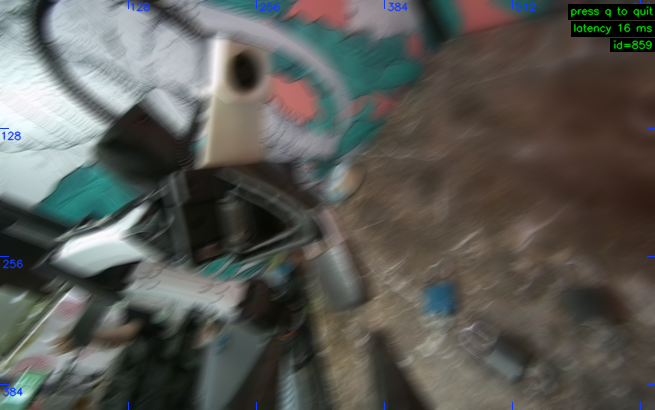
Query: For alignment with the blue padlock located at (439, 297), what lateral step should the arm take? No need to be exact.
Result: Roughly 16cm to the right.
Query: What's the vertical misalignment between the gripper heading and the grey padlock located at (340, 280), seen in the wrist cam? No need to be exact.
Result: Looks like 1cm up.
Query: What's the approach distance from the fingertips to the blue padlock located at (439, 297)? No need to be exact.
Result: 17cm from the fingertips.
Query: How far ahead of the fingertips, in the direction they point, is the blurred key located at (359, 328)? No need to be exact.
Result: About 21cm, forward only.
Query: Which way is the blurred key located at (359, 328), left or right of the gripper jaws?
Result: I'm going with right.
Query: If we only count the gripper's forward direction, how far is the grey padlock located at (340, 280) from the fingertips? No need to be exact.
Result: Something like 2cm.
